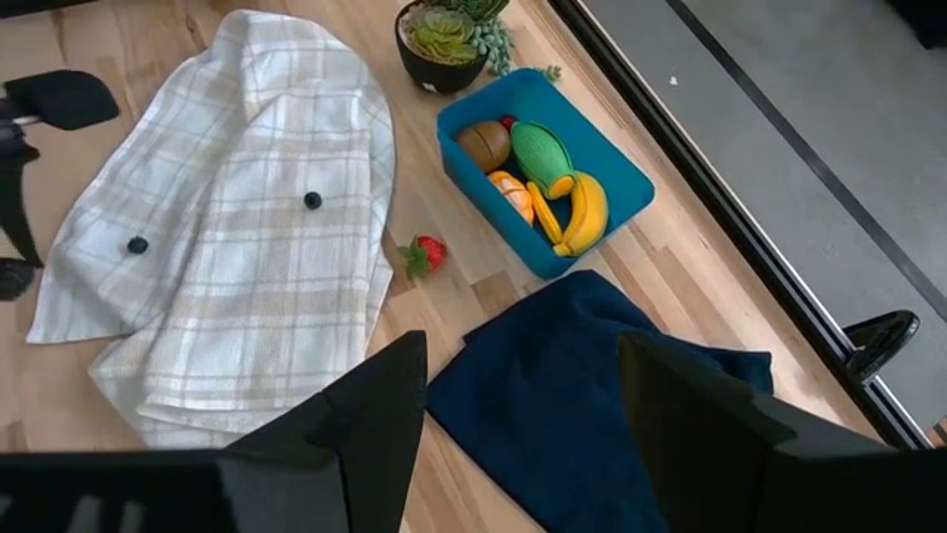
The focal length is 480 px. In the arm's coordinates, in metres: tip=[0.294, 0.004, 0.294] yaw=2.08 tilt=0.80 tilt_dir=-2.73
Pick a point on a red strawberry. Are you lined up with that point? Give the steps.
Red strawberry: at (425, 252)
Where the gripper would land, going straight down: (458, 452)
Gap right in the picture ≈ -0.034 m
Gap up in the picture ≈ 0.160 m
Picture right, in the arm's axes = (cos(yaw), sin(yaw)) = (cos(2.08), sin(2.08)) = (-0.487, 0.873)
Picture up, in the arm's axes = (-sin(yaw), cos(yaw)) = (-0.873, -0.487)
Move = gap right · picture right + gap up · picture up = -0.034 · (-0.487, 0.873) + 0.160 · (-0.873, -0.487) = (-0.123, -0.108) m
Target = tip + move = (0.294, 0.004) + (-0.123, -0.108) = (0.171, -0.104) m
Distance to move = √((-0.123)² + (-0.108)²) = 0.164 m
Lined up (within 0.02 m)? 0.164 ≥ 0.02, so no
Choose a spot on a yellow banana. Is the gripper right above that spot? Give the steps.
Yellow banana: at (583, 234)
Where the gripper would land, going straight down: (458, 452)
Gap right in the picture ≈ 0.111 m
Gap up in the picture ≈ 0.190 m
Picture right, in the arm's axes = (cos(yaw), sin(yaw)) = (cos(2.08), sin(2.08)) = (-0.487, 0.873)
Picture up, in the arm's axes = (-sin(yaw), cos(yaw)) = (-0.873, -0.487)
Move = gap right · picture right + gap up · picture up = 0.111 · (-0.487, 0.873) + 0.190 · (-0.873, -0.487) = (-0.220, 0.004) m
Target = tip + move = (0.294, 0.004) + (-0.220, 0.004) = (0.074, 0.008) m
Distance to move = √((-0.220)² + 0.004²) = 0.220 m
Lined up (within 0.02 m)? 0.220 ≥ 0.02, so no
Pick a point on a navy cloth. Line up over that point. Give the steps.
Navy cloth: at (524, 394)
Where the gripper would land, going straight down: (458, 452)
Gap right in the picture ≈ 0.054 m
Gap up in the picture ≈ 0.046 m
Picture right, in the arm's axes = (cos(yaw), sin(yaw)) = (cos(2.08), sin(2.08)) = (-0.487, 0.873)
Picture up, in the arm's axes = (-sin(yaw), cos(yaw)) = (-0.873, -0.487)
Move = gap right · picture right + gap up · picture up = 0.054 · (-0.487, 0.873) + 0.046 · (-0.873, -0.487) = (-0.066, 0.025) m
Target = tip + move = (0.294, 0.004) + (-0.066, 0.025) = (0.228, 0.029) m
Distance to move = √((-0.066)² + 0.025²) = 0.071 m
Already lined up (within 0.02 m)? 0.071 ≥ 0.02, so no
